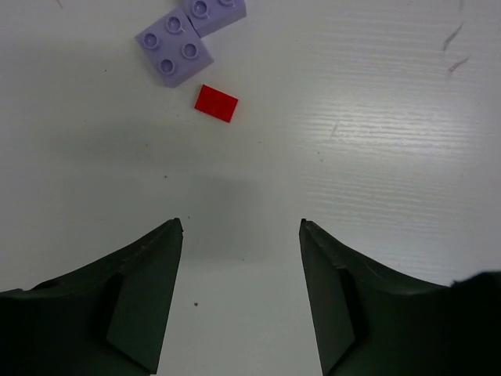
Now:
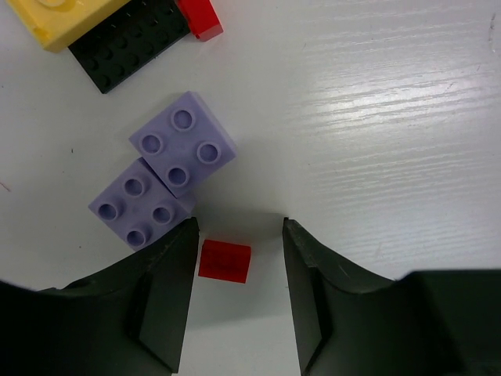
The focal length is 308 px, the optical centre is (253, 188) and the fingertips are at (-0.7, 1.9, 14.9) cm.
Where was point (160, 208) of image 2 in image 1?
[189, 44]
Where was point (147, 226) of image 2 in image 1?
[176, 59]
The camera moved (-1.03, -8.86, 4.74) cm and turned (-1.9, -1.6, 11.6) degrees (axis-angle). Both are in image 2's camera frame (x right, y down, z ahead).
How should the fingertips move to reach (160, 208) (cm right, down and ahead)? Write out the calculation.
Same point in image 1: (189, 44)
Lens distortion: small
Without the rotation = (189, 44) rotated by (1.9, 1.6, -11.6) degrees = (168, 48)
Disparity in y = 48 - 208 = -160 px
Pixels from centre = 48 - 188 = -140 px
Depth = (focal length * move down - pixels from centre * move ahead) / disparity = (308 * (-8.86) - (-140) * 4.74) / (-160) = (-2728.88 - (-663.6)) / (-160) = -2065.28 / (-160) = 12.9 cm
Right of the camera = (x - centre x) * depth / focal length = (160 - 253) * 12.9 / 308 = -3.9 cm
Down from the camera = (y - centre y) * depth / focal length = (208 - 188) * 12.9 / 308 = 0.8 cm
Offset = (right, down, depth) - fingertips = (-3.9, 0.8, 12.9) - (-0.7, 1.9, 14.9) = (-3.2, -1.1, -2.0) cm
If I closed now, would that point be between the fingertips? no
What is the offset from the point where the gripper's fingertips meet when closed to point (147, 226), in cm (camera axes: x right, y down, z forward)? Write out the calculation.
Same point in image 1: (176, 59)
Lens distortion: small
Without the rotation = (176, 59) rotated by (1.9, 1.6, -11.6) degrees = (159, 65)
Disparity in y = 65 - 226 = -161 px
Pixels from centre = 65 - 188 = -123 px
Depth = (focal length * move down - pixels from centre * move ahead) / disparity = (308 * (-8.86) - (-123) * 4.74) / (-161) = (-2728.88 - (-583.02)) / (-161) = -2145.86 / (-161) = 13.3 cm
Right of the camera = (x - centre x) * depth / focal length = (147 - 253) * 13.3 / 308 = -4.6 cm
Down from the camera = (y - centre y) * depth / focal length = (226 - 188) * 13.3 / 308 = 1.6 cm
Offset = (right, down, depth) - fingertips = (-4.6, 1.6, 13.3) - (-0.7, 1.9, 14.9) = (-3.9, -0.3, -1.6) cm
If I closed now, would that point be between the fingertips? maybe
